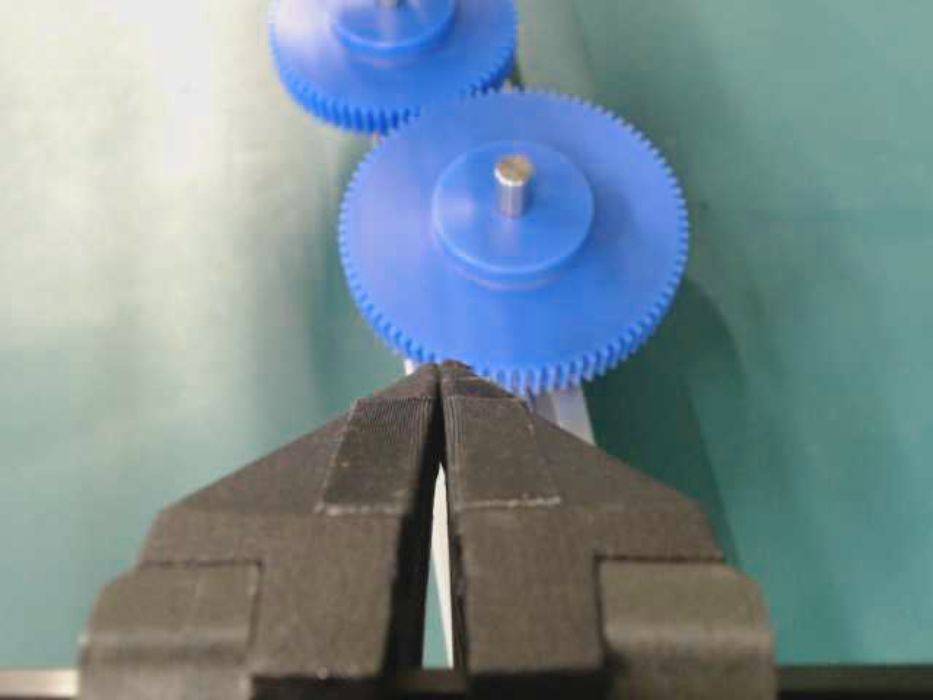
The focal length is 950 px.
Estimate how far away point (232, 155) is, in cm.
41.0
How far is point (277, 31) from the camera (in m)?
0.367
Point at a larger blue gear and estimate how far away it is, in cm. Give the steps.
Pixel: (543, 298)
Edges: (350, 185), (676, 286)
Size in the image = sqrt((676 - 350)**2 + (286 - 185)**2) = 341 px
Real size ~ 11.7 cm
Distance from the camera = focal length * real size / size in the image = 950 * 11.7 / 341 = 32.6 cm
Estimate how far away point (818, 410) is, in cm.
34.4
